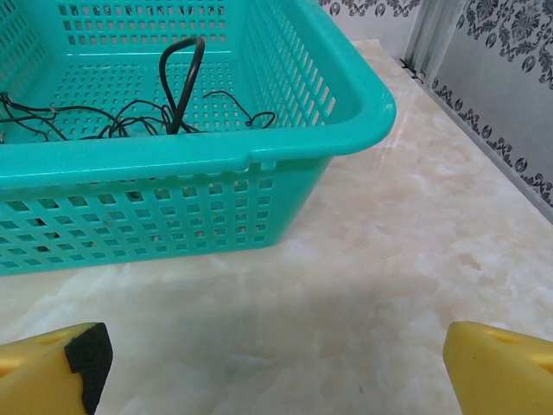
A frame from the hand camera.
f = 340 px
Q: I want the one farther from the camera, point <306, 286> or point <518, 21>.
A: point <518, 21>
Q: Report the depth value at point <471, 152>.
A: 294 millimetres
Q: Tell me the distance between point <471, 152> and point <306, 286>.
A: 205 millimetres
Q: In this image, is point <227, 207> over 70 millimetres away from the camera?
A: yes
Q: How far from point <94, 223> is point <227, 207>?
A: 58 millimetres
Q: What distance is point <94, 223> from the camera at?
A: 146 millimetres
